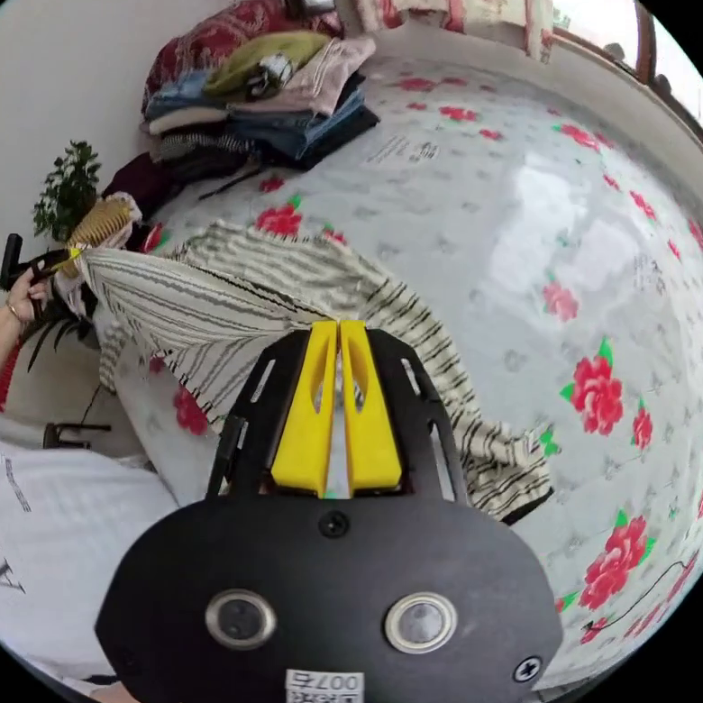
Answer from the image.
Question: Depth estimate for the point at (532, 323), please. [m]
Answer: It's 0.476 m away.

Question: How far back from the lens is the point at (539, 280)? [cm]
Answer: Roughly 50.0 cm from the viewpoint.

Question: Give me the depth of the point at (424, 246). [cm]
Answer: Its depth is about 57.0 cm.

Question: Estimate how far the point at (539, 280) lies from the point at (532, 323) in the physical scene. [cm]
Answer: They're about 12.0 cm apart.

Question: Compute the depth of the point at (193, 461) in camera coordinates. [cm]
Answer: Maybe 47.3 cm.

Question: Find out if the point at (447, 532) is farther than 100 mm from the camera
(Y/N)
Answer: N

